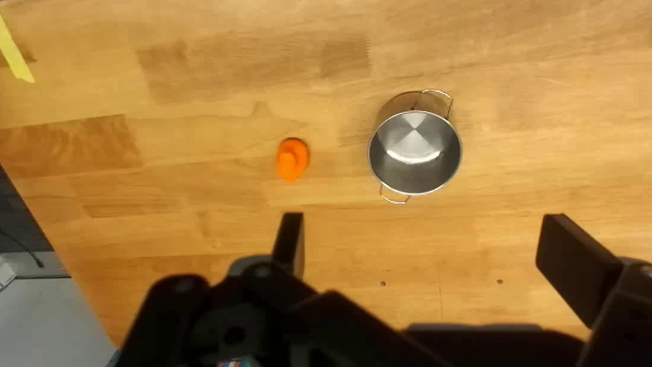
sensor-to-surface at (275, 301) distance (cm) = 10.3
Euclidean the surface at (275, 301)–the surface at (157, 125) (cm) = 50.6
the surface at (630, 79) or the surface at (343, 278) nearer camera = surface at (630, 79)
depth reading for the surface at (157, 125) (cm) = 55.7
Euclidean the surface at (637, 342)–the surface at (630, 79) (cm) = 44.1
